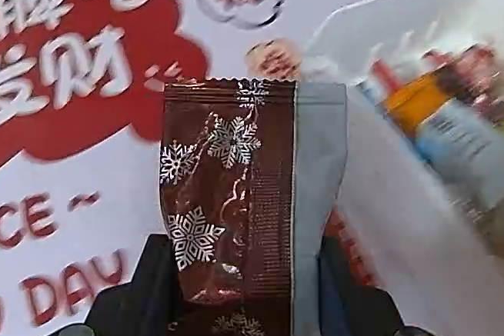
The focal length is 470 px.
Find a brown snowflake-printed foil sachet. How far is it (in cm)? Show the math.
Pixel: (232, 217)
Edges: (163, 221), (323, 226)
Span in the image = √((323 - 163)² + (226 - 221)²) = 160 px
Actual span ≈ 3.9 cm
Depth = focal length × actual span / span in the image = 470 × 3.9 / 160 = 11.5 cm
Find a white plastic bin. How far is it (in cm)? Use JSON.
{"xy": [432, 1], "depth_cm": 34.3}
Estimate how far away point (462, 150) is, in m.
0.263
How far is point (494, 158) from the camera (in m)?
0.247
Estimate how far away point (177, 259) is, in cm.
11.1
